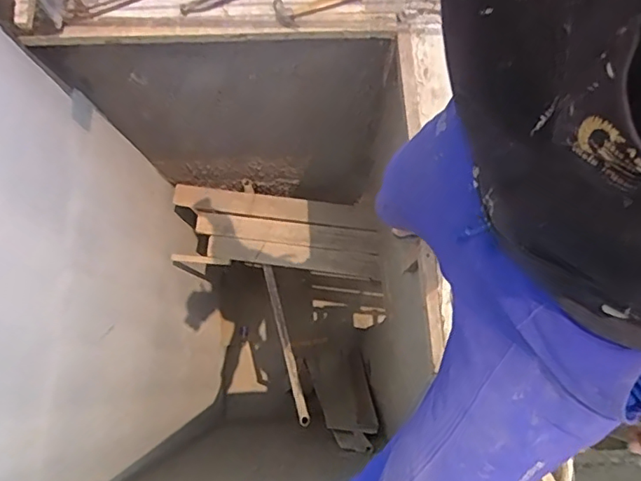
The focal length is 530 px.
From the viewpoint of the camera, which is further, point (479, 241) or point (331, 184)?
point (331, 184)

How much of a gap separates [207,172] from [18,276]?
4.253ft

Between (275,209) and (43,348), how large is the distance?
126.7cm

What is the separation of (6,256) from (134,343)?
0.94m

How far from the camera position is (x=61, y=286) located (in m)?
1.63

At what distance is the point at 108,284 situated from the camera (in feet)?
6.52

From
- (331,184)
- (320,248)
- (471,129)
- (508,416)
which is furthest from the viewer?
(331,184)

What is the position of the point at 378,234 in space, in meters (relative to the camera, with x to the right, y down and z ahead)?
(0.277, -0.030, 2.524)

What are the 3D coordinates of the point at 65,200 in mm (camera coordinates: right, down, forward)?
(-788, -126, 1670)

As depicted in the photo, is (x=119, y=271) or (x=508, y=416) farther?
(x=119, y=271)

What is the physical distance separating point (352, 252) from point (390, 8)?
124.8 cm

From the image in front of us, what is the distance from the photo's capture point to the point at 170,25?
146.1 centimetres

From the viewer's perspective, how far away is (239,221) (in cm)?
259.9

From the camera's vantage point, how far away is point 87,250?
180.0 cm

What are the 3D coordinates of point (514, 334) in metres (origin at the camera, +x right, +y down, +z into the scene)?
(0.187, 0.090, 0.513)

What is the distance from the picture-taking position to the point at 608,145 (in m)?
0.27

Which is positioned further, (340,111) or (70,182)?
(340,111)

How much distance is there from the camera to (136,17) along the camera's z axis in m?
1.45

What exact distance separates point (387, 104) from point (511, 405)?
151.4 cm

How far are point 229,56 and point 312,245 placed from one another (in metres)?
1.02

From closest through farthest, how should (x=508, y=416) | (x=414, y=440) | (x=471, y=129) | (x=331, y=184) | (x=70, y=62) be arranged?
(x=471, y=129) < (x=508, y=416) < (x=414, y=440) < (x=70, y=62) < (x=331, y=184)

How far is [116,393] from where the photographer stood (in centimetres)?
209.5

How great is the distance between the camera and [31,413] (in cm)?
150.1
